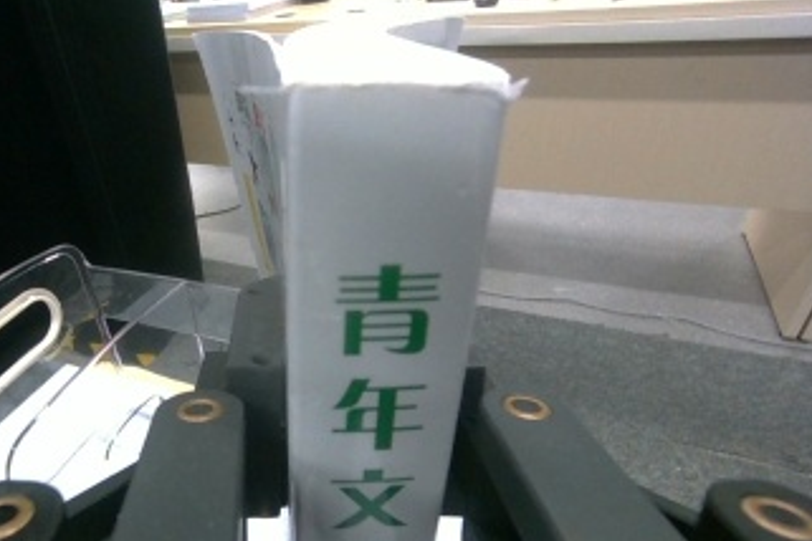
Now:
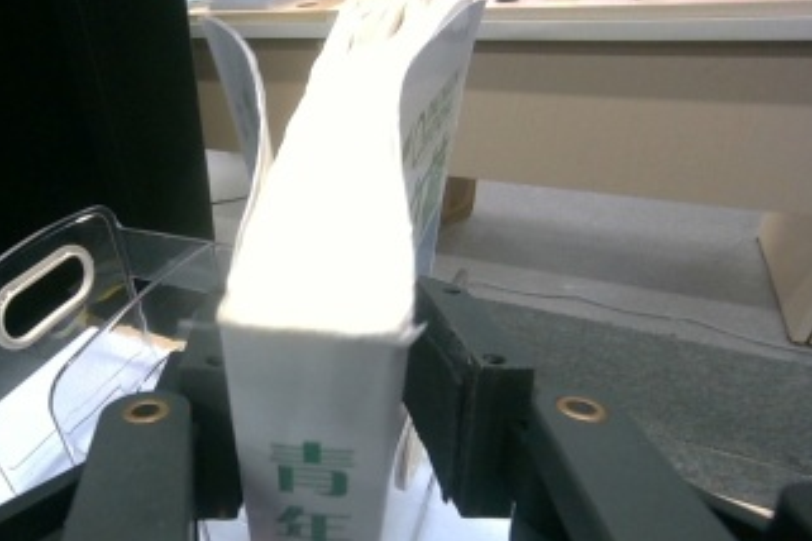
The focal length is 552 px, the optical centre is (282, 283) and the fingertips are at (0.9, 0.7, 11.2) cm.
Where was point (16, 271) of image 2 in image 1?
out of view
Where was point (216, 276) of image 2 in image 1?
[196, 315]
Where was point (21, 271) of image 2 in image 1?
out of view
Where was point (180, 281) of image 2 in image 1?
[159, 321]
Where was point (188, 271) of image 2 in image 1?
[167, 310]
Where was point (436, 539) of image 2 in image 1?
out of view
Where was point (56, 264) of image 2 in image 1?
[19, 310]
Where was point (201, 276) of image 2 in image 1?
[180, 315]
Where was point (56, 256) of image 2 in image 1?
[19, 302]
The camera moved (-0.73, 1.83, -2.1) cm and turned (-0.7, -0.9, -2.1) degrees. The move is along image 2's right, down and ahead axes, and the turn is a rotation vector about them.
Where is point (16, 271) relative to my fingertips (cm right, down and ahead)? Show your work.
In image 1: out of view, so can't triangulate
Depth by eye ~ 31.2 cm
Right of the camera = (x - centre x) * depth / focal length = (16 - 282) * 31.2 / 552 = -15.0 cm
Down from the camera = (y - centre y) * depth / focal length = (271 - 283) * 31.2 / 552 = -0.7 cm
Offset = (right, down, depth) - fingertips = (-15.0, -0.7, 31.2) - (0.9, 0.7, 11.2) = (-15.9, -1.4, 20.0) cm
Between the fingers? no
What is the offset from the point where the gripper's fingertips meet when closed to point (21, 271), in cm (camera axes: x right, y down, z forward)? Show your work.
In image 1: out of view, so can't triangulate
Depth by eye ~ 31.5 cm
Right of the camera = (x - centre x) * depth / focal length = (21 - 282) * 31.5 / 552 = -14.9 cm
Down from the camera = (y - centre y) * depth / focal length = (271 - 283) * 31.5 / 552 = -0.7 cm
Offset = (right, down, depth) - fingertips = (-14.9, -0.7, 31.5) - (0.9, 0.7, 11.2) = (-15.8, -1.4, 20.3) cm
Between the fingers? no
